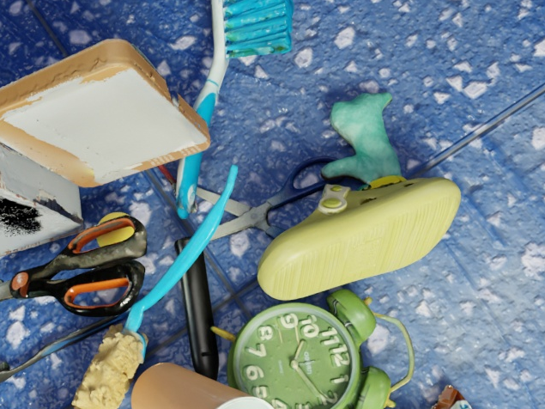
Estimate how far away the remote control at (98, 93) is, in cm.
76.6
